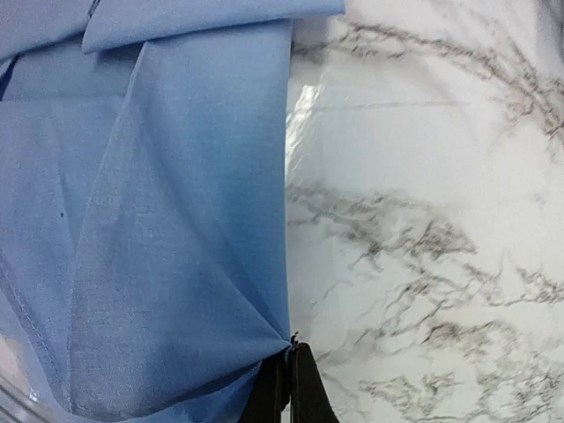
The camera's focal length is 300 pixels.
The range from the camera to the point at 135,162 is 13.5 centimeters.
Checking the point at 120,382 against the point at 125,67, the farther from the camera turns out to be the point at 125,67.
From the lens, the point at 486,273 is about 14.8 centimeters away.
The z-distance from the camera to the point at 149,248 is 13.3 centimeters.
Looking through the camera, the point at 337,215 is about 14.7 centimeters away.
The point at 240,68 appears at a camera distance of 14.0 centimeters.
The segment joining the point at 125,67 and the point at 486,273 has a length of 23.6 centimeters.
